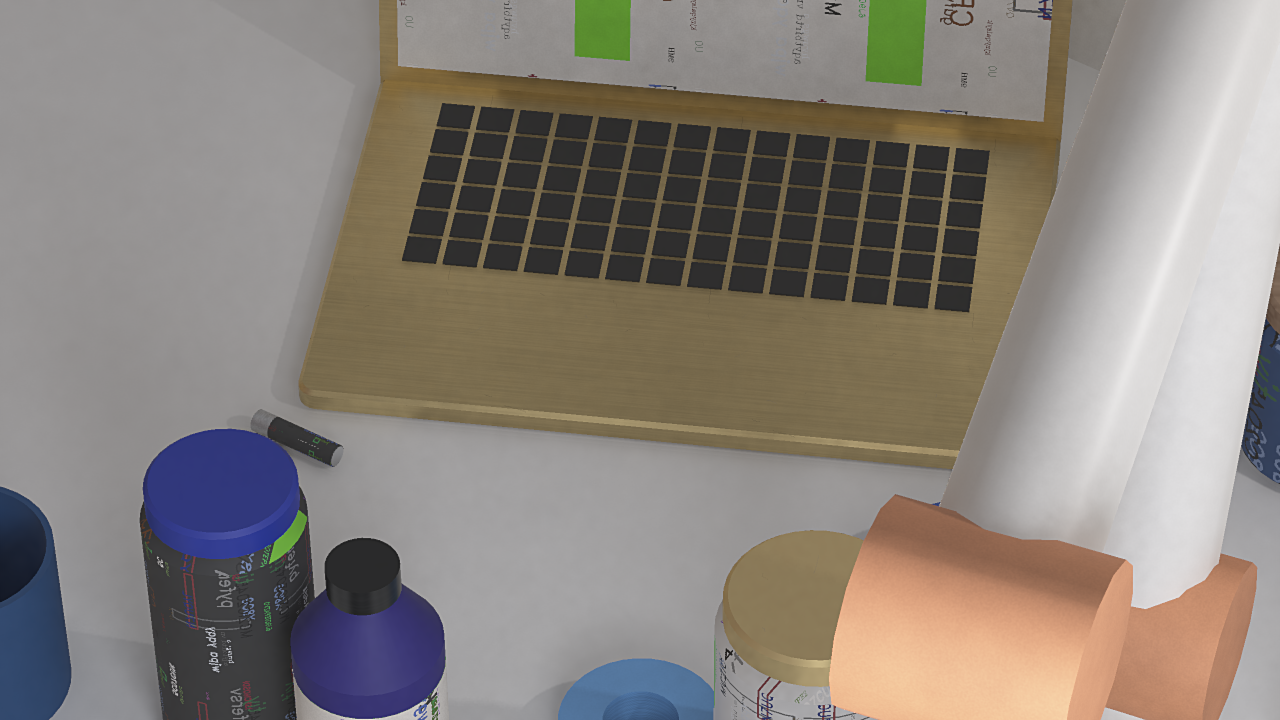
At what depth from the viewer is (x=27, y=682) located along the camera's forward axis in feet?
6.324

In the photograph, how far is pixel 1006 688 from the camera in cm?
136.8

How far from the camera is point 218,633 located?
6.111 feet

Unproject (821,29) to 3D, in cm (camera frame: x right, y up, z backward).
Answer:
(8.6, 15.6, -218.0)

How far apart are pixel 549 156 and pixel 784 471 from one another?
22.5 cm

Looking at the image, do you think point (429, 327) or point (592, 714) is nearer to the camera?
point (592, 714)

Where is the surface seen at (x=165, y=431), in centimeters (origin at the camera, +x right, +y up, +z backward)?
(-21.3, -3.2, -207.6)

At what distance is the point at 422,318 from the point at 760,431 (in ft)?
0.557

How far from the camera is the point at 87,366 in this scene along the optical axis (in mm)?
2107

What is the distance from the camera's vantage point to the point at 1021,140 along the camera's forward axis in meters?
2.196

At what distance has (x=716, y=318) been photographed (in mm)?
2109

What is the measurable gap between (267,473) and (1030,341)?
502 millimetres

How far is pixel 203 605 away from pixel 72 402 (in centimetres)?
26.4

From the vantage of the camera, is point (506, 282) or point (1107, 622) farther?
point (506, 282)

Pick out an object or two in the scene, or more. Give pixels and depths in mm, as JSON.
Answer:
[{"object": "laptop", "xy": [695, 219], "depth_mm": 2158}]

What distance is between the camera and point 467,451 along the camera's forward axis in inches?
81.34

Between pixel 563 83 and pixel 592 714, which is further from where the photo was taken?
pixel 563 83

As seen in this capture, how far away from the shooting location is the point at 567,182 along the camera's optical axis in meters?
2.175
